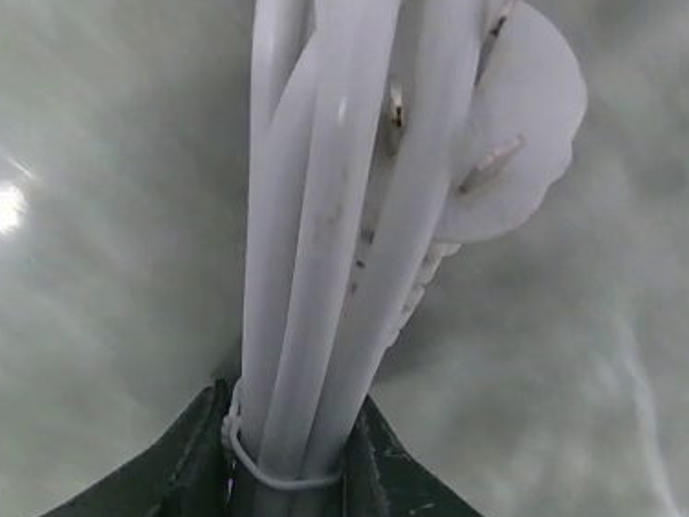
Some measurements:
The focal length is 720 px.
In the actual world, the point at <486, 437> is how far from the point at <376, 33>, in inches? Around 4.6in, point to point.
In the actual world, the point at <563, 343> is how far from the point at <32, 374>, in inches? Around 4.6in, point to point.
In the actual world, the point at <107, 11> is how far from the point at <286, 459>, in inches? Around 3.0in, point to point.
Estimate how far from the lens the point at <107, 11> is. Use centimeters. The point at <107, 11> sits about 11.3cm away.
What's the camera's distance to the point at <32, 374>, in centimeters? Estimated at 13.8cm.
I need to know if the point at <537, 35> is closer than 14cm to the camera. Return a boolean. True
